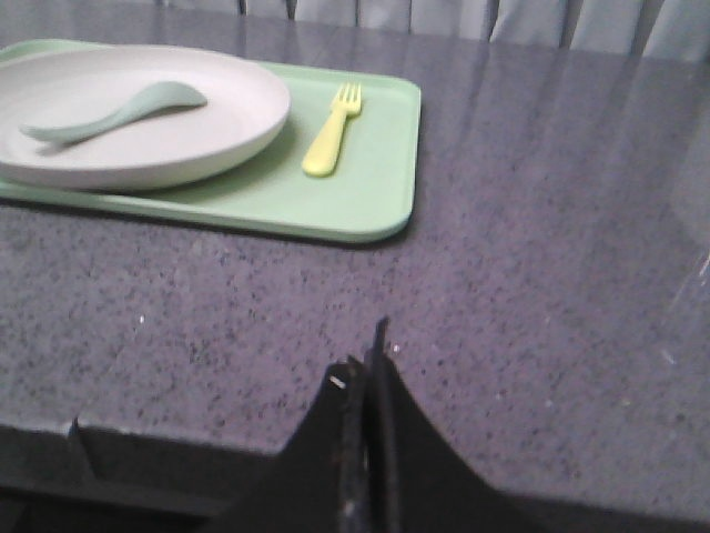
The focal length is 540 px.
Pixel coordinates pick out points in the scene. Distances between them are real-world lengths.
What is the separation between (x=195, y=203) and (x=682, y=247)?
0.962 ft

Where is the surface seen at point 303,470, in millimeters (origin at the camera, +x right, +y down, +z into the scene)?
(-7, 29, 75)

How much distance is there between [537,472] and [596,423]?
1.49 inches

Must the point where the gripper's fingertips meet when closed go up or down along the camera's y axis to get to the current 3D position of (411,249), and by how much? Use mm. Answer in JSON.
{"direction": "up", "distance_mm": 34}

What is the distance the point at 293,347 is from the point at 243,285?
0.049 m

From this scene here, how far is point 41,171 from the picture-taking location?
0.291 meters

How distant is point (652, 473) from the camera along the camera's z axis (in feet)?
0.664

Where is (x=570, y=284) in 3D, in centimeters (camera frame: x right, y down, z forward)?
(11.7, 1.7, 29.2)

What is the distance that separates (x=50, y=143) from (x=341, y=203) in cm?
19.8

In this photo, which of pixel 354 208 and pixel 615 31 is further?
pixel 615 31

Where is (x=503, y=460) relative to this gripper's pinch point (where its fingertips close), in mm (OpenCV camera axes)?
(53, 44, 87)

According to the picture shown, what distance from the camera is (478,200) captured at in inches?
14.15

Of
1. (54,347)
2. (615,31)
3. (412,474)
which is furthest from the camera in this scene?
(615,31)

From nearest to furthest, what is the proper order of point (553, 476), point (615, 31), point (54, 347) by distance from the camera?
point (553, 476) → point (54, 347) → point (615, 31)

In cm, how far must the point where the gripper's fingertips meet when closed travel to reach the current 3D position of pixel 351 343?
13.0

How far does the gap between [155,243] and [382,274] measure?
12.4 cm

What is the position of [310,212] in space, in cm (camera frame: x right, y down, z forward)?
(-2.5, -2.5, 32.9)

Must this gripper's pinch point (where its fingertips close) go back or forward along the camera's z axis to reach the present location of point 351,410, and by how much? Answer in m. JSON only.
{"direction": "back", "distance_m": 0.025}

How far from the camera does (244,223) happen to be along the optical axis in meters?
0.302

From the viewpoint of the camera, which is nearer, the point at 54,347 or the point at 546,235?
the point at 54,347

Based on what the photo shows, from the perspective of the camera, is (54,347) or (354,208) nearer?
(54,347)

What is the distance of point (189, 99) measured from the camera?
426mm

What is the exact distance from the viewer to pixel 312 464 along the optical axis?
0.076 metres

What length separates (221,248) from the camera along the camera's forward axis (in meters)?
0.299

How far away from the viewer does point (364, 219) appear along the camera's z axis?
1.076ft

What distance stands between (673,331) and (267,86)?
1.070 ft

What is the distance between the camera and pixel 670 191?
38.8 centimetres
